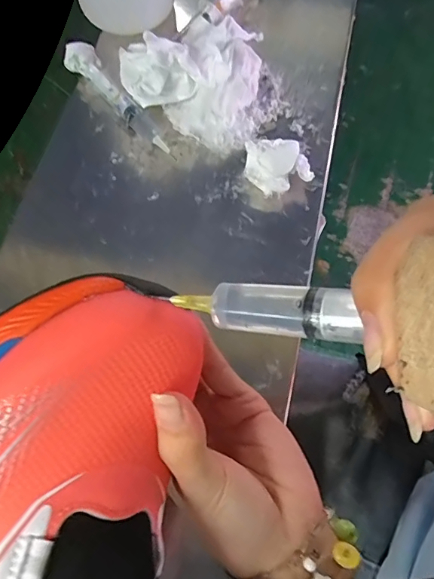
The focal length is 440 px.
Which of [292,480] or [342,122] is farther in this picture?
[342,122]

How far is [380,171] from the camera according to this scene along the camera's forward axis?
127.3 centimetres

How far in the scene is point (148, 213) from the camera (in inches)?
13.94

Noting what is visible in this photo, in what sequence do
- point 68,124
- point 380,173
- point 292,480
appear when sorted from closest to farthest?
1. point 292,480
2. point 68,124
3. point 380,173

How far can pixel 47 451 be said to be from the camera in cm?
15.7

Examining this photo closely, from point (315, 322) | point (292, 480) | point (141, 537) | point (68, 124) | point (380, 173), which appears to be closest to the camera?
point (315, 322)

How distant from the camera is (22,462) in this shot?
15.6cm

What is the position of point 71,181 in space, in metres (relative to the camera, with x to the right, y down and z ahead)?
(-0.121, -0.090, 0.370)

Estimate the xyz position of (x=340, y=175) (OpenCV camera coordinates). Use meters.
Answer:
(0.351, -0.323, 1.254)

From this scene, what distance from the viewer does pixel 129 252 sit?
1.116 ft

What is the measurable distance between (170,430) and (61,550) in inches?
2.11

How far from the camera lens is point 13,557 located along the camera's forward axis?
15.0cm

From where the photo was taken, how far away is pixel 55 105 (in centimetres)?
42.9

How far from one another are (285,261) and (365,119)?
1.167 meters

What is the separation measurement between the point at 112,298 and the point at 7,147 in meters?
0.323

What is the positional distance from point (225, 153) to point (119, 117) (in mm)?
96

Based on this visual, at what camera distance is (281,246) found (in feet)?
1.138

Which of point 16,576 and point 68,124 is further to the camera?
point 68,124

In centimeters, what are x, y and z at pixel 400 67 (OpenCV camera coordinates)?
(58.8, -71.1, 142.1)

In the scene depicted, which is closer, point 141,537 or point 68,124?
point 141,537

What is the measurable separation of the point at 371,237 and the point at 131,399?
44.33 inches

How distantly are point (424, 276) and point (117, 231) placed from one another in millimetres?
278

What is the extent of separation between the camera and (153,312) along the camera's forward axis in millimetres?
174
